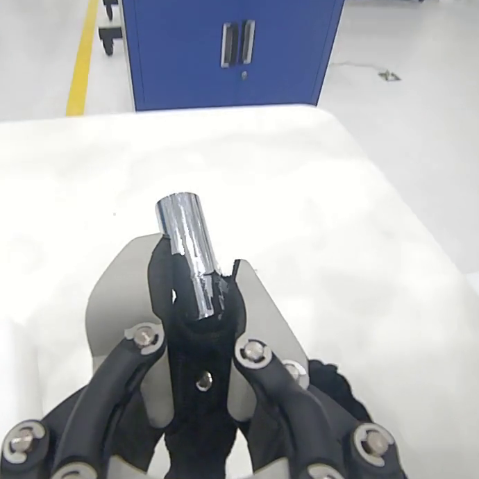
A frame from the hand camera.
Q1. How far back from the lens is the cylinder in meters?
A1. 0.134 m.

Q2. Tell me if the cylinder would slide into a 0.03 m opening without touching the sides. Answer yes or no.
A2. Yes.

